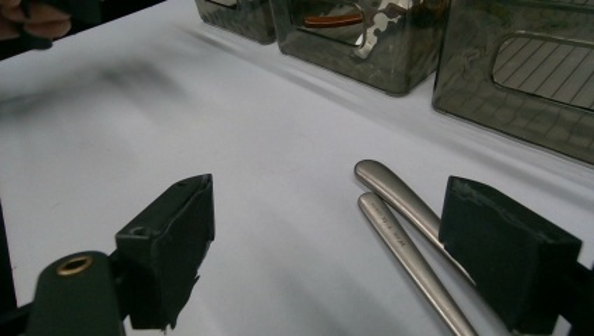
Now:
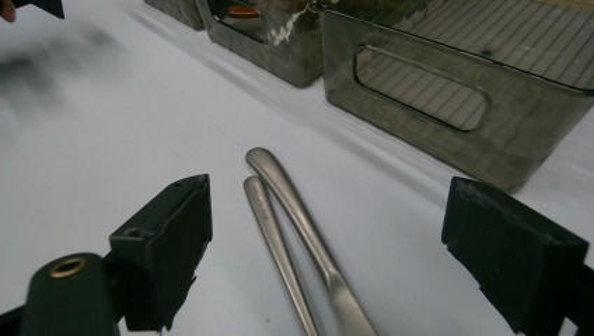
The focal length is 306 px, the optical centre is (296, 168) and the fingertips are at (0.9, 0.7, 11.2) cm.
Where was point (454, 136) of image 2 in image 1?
out of view
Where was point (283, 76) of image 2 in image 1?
[376, 84]
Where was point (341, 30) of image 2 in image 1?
[481, 16]
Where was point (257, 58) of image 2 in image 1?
[341, 66]
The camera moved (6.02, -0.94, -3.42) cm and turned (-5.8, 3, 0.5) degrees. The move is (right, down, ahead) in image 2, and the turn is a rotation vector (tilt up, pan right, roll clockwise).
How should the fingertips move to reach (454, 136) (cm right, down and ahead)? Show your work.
Match in image 1: out of view, so can't triangulate
Depth by eye ≈ 17.4 cm
Right of the camera = (x - centre x) × depth / focal length = (454 - 296) × 17.4 / 306 = 9.0 cm
Down from the camera = (y - centre y) × depth / focal length = (136 - 168) × 17.4 / 306 = -1.8 cm
Offset = (right, down, depth) - fingertips = (9.0, -1.8, 17.4) - (0.9, 0.7, 11.2) = (8.1, -2.5, 6.2) cm
Between the fingers? no
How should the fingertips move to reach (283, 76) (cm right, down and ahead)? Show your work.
Match in image 1: (376, 84)
Lens distortion: small
With the camera's turn undone = (376, 84) rotated by (5.8, -3, -0.5) degrees = (361, 50)
Disparity in x = 361 - 283 = 78 px
Pixels from centre = 361 - 296 = 65 px
Depth = (focal length × move right - pixels from centre × move ahead) / disparity = (306 × 6.02 - 65 × (-3.42)) / 78 = (1842.12 - (-222.3)) / 78 = 2064.42 / 78 = 26.5 cm
Right of the camera = (x - centre x) × depth / focal length = (283 - 296) × 26.5 / 306 = -1.1 cm
Down from the camera = (y - centre y) × depth / focal length = (76 - 168) × 26.5 / 306 = -8.0 cm
Offset = (right, down, depth) - fingertips = (-1.1, -8.0, 26.5) - (0.9, 0.7, 11.2) = (-2.0, -8.7, 15.3) cm
Between the fingers? no
